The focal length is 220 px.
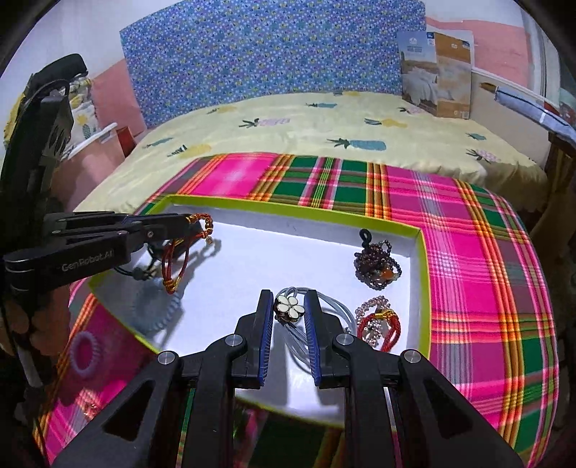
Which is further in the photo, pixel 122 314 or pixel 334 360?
pixel 122 314

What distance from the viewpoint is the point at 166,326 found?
153 mm

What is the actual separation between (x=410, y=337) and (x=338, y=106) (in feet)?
3.523

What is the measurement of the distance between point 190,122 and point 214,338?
1170 millimetres

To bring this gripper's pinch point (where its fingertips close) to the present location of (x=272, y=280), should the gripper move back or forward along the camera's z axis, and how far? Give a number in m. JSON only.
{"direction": "forward", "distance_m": 0.050}

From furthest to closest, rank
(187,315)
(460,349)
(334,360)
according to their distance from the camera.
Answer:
(187,315)
(460,349)
(334,360)

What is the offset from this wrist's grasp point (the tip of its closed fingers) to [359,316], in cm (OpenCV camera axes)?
(5.1, 1.6, 1.5)

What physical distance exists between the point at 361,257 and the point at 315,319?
0.090m

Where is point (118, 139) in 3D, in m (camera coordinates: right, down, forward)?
(-0.955, -0.584, 0.887)

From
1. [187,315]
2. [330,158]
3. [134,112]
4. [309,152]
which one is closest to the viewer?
[187,315]

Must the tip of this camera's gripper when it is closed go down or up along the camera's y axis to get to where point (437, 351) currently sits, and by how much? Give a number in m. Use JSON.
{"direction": "down", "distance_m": 0.042}

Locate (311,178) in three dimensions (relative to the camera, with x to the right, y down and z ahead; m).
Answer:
(0.033, -0.085, 0.286)

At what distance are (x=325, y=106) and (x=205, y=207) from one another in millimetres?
958

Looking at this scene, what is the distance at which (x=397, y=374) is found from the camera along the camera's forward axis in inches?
2.37

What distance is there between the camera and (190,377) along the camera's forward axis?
0.062 m

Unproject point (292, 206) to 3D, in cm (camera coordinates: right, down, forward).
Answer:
(0.5, -3.1, 19.4)

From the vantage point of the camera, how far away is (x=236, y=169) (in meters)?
0.330

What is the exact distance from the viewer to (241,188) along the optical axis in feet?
0.943

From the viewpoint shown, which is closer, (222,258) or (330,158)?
(222,258)

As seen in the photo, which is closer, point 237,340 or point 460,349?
point 237,340

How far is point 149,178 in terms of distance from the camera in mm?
526

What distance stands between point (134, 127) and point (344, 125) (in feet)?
4.300

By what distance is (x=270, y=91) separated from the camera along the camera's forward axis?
1.097 m

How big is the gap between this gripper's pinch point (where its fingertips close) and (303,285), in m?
0.044

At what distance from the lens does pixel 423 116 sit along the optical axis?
826mm

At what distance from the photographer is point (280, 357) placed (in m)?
0.133

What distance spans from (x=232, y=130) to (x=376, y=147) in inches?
20.80
